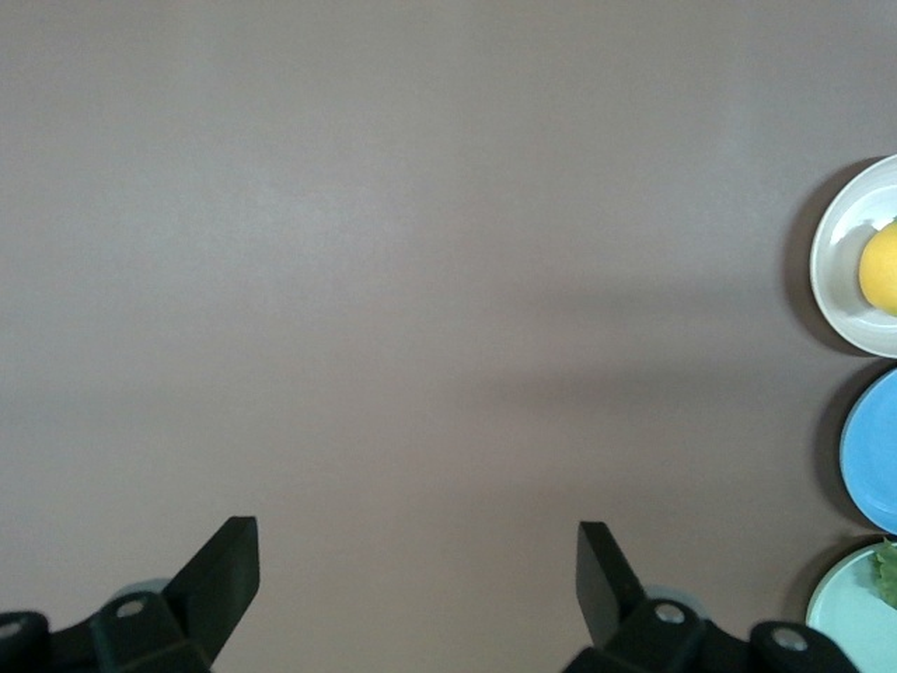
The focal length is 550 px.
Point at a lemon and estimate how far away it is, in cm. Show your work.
Pixel: (876, 290)
Opposite edges: (878, 232), (878, 307)
Apparent size = 307 − 232 = 75 px
Physical size ≈ 7.1 cm
Depth = focal length × physical size / apparent size = 550 × 7.1 / 75 = 52.1 cm
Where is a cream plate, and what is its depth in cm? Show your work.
Pixel: (864, 206)
Opposite edges: (853, 180), (853, 342)
Apparent size = 342 − 180 = 162 px
Physical size ≈ 15.7 cm
Depth = focal length × physical size / apparent size = 550 × 15.7 / 162 = 53.3 cm
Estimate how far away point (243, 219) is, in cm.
53.5
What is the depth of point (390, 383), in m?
0.56
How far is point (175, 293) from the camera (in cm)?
54.7
